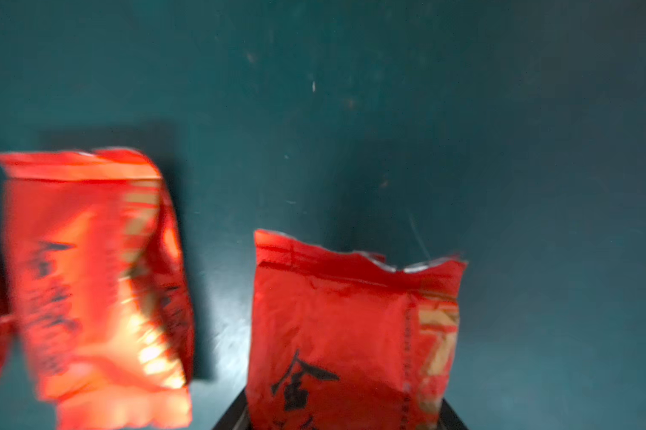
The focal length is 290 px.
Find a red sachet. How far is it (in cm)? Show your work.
Location: (376, 407)
Opposite edges: (249, 363), (446, 386)
Apparent span = sqrt((446 - 249)^2 + (386 - 363)^2) = 198 px
Actual span ≈ 4.6 cm
Depth = focal length * actual span / apparent span = 290 * 4.6 / 198 = 6.7 cm
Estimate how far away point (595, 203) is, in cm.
12.1
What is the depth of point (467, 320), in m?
0.127
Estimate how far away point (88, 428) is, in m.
0.121
